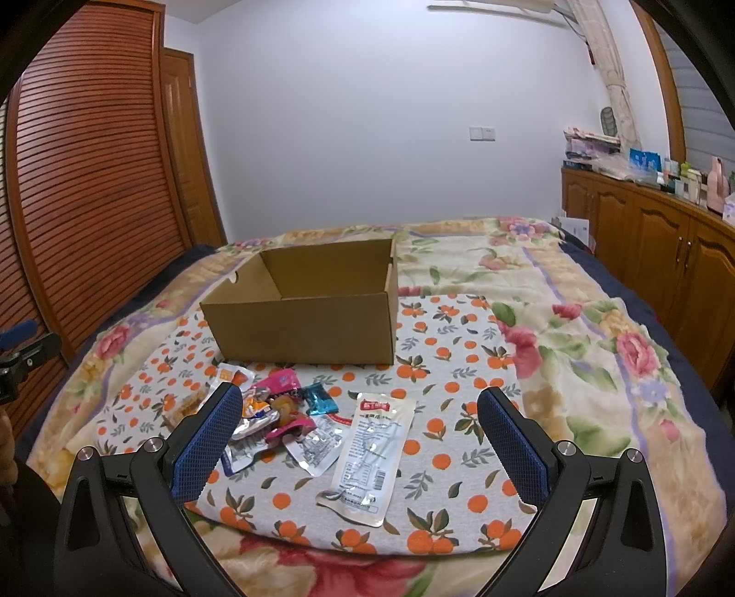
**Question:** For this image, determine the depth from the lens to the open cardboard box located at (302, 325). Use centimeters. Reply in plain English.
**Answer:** The depth of the open cardboard box located at (302, 325) is 39.6 centimeters.

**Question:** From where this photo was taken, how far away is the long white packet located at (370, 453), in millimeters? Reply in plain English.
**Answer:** The long white packet located at (370, 453) appears at a camera distance of 277 millimeters.

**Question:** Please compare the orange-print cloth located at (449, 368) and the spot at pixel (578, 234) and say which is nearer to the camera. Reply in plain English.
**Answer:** The orange-print cloth located at (449, 368) and the spot at pixel (578, 234) differ in depth, and the closer of them is the orange-print cloth located at (449, 368).

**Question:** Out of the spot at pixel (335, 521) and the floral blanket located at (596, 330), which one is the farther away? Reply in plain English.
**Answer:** Comparing the spot at pixel (335, 521) with the floral blanket located at (596, 330), the object at greater depth is the floral blanket located at (596, 330).

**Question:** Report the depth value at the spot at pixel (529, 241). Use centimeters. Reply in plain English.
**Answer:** The spot at pixel (529, 241) lies at roughly 84.9 centimeters from the camera.

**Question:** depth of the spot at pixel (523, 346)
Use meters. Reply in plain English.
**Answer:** Along the camera's viewing axis, the spot at pixel (523, 346) is 0.420 meters out.

